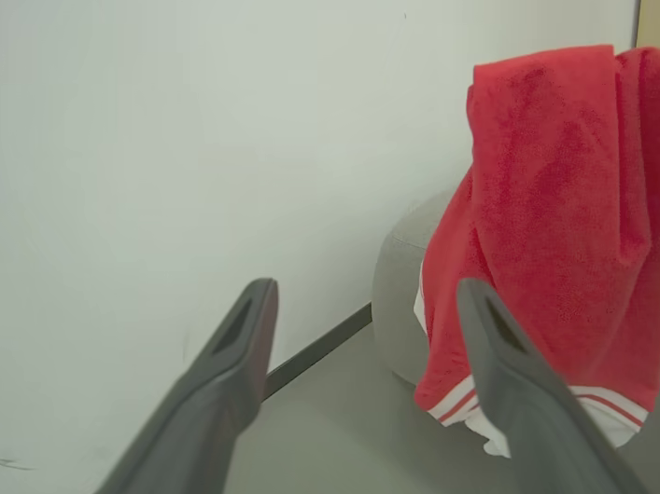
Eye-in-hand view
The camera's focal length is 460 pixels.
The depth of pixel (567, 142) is 20.5cm.
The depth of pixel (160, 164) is 62.8cm.
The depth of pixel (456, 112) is 101.7cm.
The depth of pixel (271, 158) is 73.5cm.
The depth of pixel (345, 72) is 77.8cm.
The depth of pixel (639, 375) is 25.2cm.
